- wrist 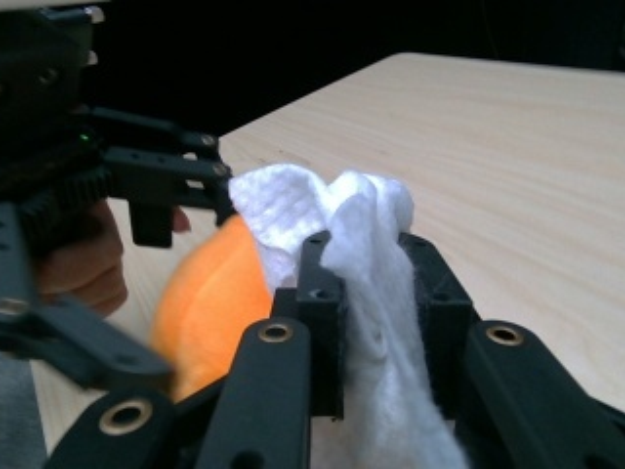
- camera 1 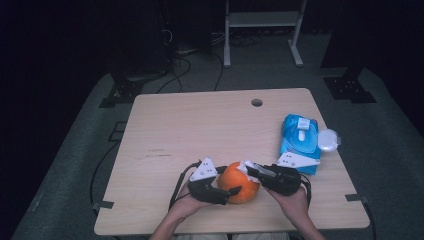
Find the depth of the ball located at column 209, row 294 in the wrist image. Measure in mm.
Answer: 108 millimeters
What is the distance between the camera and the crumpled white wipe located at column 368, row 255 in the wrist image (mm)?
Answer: 84 millimeters
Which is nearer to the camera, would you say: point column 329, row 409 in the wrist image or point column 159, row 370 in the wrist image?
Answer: point column 329, row 409 in the wrist image
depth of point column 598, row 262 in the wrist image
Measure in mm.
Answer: 254 millimeters
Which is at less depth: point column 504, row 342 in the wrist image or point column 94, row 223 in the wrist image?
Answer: point column 504, row 342 in the wrist image
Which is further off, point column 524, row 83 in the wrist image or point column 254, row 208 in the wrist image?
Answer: point column 524, row 83 in the wrist image
